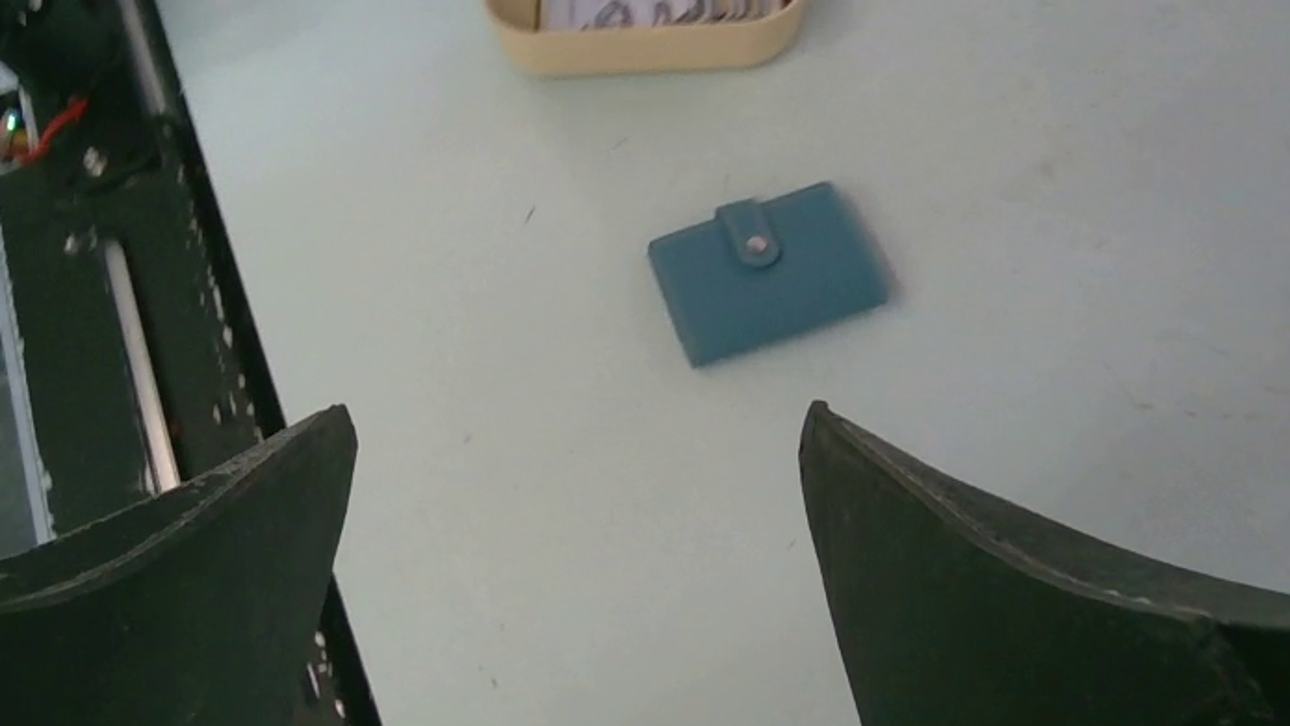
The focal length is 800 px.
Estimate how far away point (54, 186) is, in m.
0.499
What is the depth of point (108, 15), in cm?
54.0
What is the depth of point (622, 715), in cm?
36.1
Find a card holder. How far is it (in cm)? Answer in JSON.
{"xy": [769, 272], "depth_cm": 41.0}
